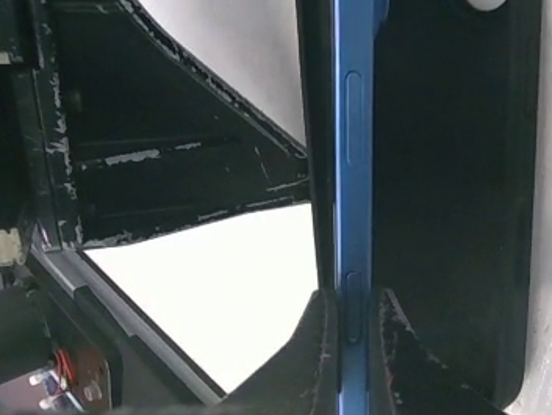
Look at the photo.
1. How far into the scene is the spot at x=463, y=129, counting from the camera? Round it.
I'd say 15 centimetres.
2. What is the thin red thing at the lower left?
Looks like wiring
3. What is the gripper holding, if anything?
A slim blue object, likely a phone
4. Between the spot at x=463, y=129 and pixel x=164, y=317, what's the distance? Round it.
22 centimetres or so.
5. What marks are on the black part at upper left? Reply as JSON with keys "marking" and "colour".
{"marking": "scuffs and scratches", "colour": "light grey"}
